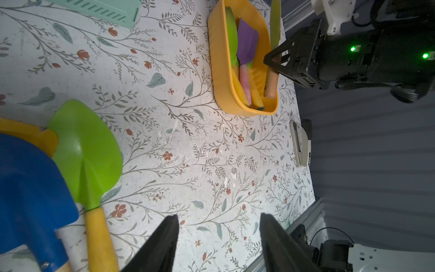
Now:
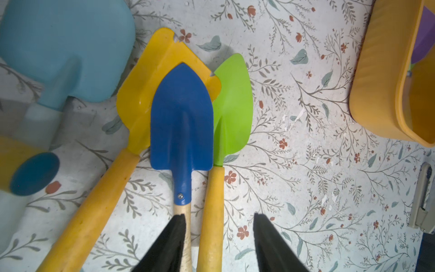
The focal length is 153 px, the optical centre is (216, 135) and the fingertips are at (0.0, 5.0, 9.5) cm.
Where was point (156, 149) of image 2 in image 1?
out of view
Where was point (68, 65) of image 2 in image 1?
out of view
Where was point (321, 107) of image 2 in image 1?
[193, 113]
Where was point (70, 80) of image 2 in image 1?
out of view
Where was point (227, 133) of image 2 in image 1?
[96, 173]
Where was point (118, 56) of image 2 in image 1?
out of view
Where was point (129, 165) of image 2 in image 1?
out of view
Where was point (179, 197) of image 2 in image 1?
[44, 266]
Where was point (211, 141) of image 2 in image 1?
[69, 192]
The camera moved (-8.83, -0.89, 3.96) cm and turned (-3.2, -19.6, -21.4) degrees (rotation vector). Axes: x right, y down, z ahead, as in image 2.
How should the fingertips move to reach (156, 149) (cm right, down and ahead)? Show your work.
Match in image 1: out of view, so can't triangulate
Estimated depth ≈ 14.0 cm
Right of the camera ≈ -5.5 cm
Down from the camera ≈ 1.1 cm
Offset = (right, down, depth) - fingertips = (-5.5, 1.1, 14.0) - (0.0, 5.0, 9.5) = (-5.5, -3.9, 4.5) cm
Between the fingers? no
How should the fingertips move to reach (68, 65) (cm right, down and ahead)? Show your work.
Match in image 1: out of view, so can't triangulate
Estimated depth ≈ 11.3 cm
Right of the camera ≈ -11.0 cm
Down from the camera ≈ -4.9 cm
Offset = (right, down, depth) - fingertips = (-11.0, -4.9, 11.3) - (0.0, 5.0, 9.5) = (-11.0, -9.9, 1.8) cm
Between the fingers? no
